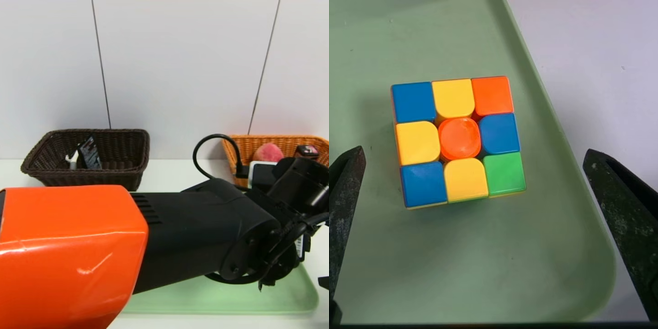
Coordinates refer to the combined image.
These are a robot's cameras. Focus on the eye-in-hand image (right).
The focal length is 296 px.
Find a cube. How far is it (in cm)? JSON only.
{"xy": [457, 141], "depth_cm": 13.2}
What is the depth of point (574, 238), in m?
0.20
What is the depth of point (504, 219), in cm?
18.9
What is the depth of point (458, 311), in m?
0.18
